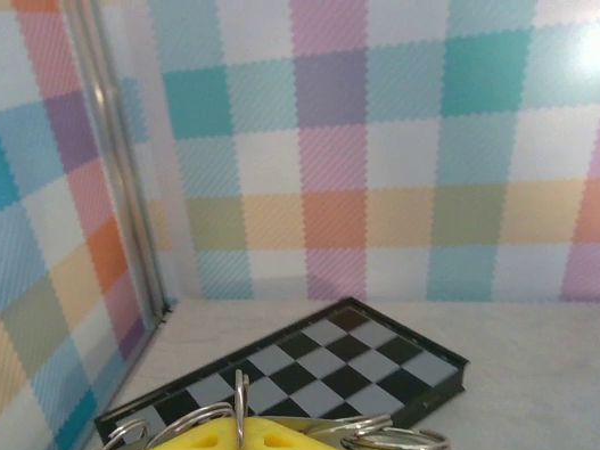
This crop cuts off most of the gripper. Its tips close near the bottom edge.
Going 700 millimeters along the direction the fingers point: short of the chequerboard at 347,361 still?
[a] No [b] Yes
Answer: a
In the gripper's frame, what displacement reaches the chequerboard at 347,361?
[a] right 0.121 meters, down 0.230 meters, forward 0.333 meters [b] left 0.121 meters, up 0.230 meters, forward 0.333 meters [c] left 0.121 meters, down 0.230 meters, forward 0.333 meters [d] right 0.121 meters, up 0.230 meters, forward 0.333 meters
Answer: a
